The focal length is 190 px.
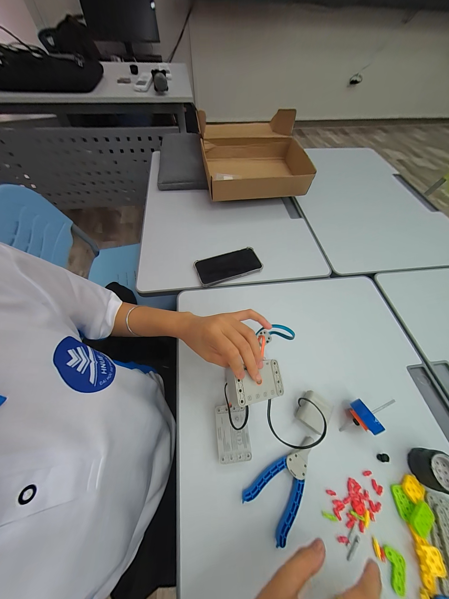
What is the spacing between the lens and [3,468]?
0.138 metres

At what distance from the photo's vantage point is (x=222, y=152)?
0.648 metres

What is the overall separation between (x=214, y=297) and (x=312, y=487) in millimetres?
379

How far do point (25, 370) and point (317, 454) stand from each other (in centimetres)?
39.8

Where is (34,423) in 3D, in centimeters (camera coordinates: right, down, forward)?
(-15.8, 10.3, 16.0)

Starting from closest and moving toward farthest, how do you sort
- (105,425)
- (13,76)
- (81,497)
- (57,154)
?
(81,497)
(105,425)
(13,76)
(57,154)

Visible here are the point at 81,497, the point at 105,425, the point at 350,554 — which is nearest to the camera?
the point at 81,497

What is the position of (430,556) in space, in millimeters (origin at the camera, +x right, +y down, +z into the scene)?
(268, 335, 250)

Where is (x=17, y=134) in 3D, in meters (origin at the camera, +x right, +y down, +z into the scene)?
(-0.881, -0.701, 0.816)

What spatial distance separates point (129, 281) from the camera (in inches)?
32.43

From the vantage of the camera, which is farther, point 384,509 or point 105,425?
point 384,509

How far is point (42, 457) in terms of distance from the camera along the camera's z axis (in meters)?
0.160

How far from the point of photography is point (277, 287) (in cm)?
47.3

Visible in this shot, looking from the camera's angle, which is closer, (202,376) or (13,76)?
(202,376)

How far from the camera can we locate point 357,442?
318 millimetres

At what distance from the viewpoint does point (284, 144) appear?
65.1cm

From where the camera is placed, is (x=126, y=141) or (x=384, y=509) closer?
(x=384, y=509)

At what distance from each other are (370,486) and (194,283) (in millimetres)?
469

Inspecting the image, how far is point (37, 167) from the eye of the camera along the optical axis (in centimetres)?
91.3

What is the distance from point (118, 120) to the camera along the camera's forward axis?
2.788ft

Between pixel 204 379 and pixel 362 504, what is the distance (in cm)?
29.0

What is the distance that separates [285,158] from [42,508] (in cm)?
92.1
